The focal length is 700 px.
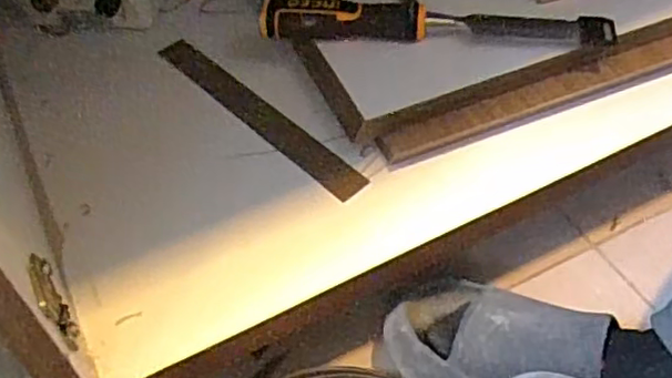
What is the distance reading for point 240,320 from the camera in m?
0.442

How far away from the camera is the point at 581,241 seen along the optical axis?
63.8cm

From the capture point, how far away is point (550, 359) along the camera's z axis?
1.563 ft

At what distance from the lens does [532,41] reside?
53.6 cm

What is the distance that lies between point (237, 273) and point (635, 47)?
355mm

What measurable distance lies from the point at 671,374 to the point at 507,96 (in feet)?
0.717

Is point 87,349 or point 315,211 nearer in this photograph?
point 87,349

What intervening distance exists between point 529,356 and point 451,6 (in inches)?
12.33

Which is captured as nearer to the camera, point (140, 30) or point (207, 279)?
point (207, 279)

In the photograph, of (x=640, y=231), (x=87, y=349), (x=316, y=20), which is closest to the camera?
(x=87, y=349)

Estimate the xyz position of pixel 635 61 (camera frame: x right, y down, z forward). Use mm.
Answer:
(234, -99, 553)

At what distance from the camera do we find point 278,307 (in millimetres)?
446

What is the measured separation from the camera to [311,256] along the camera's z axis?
47.5cm

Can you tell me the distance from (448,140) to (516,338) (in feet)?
0.491

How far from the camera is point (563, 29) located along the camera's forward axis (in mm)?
533

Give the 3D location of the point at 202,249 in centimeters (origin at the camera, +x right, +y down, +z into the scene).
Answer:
(-9.4, 4.3, 49.2)

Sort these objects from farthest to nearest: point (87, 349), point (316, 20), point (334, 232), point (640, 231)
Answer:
point (640, 231), point (316, 20), point (334, 232), point (87, 349)

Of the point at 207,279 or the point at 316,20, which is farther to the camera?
the point at 316,20

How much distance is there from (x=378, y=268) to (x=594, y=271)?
0.256 meters

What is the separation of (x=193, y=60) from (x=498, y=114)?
0.266 metres

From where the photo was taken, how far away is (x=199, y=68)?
606 mm

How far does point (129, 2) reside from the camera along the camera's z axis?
633mm

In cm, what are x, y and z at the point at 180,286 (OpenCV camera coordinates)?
(-10.4, 6.5, 46.8)
